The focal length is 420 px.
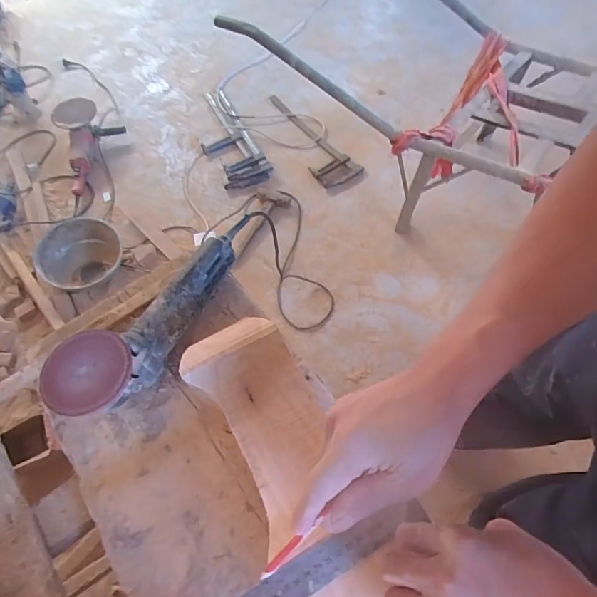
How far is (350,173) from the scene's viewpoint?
5.365ft

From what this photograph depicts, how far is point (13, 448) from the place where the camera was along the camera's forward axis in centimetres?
107.3

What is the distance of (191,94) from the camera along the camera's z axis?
183.7cm

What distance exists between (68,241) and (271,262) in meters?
0.690

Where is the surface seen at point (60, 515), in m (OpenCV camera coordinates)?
(-0.292, 0.267, 0.513)

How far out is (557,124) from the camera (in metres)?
1.122

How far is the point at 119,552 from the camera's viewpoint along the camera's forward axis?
457mm

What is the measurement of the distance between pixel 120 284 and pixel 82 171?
52.7 cm

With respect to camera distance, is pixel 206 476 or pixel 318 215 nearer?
pixel 206 476

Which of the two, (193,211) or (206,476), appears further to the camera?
(193,211)

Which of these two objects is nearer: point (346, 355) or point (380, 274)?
point (346, 355)

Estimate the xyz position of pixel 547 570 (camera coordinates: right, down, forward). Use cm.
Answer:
(15.7, 17.1, 26.2)

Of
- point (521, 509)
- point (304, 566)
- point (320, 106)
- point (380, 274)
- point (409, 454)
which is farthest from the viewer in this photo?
point (320, 106)

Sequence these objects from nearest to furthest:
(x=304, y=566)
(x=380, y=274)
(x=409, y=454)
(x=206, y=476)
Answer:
(x=409, y=454)
(x=304, y=566)
(x=206, y=476)
(x=380, y=274)

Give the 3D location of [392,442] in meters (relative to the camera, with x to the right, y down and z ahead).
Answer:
(0.062, 0.094, 0.272)

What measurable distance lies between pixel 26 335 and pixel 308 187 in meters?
1.089

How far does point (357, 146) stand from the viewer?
1640 mm

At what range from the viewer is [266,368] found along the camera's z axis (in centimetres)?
44.7

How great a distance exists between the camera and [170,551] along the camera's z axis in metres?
0.455

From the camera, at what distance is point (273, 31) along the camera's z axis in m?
2.070

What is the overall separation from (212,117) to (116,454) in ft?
5.239

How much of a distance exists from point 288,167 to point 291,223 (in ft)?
0.853

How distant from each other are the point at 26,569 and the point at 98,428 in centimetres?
15.6
